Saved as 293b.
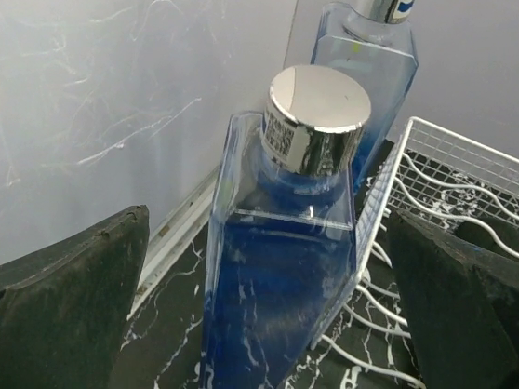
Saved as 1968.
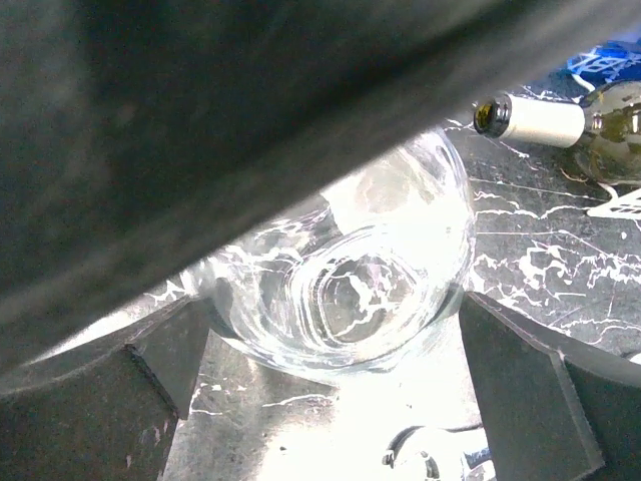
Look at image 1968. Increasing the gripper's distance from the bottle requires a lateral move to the left.
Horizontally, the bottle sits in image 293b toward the right.
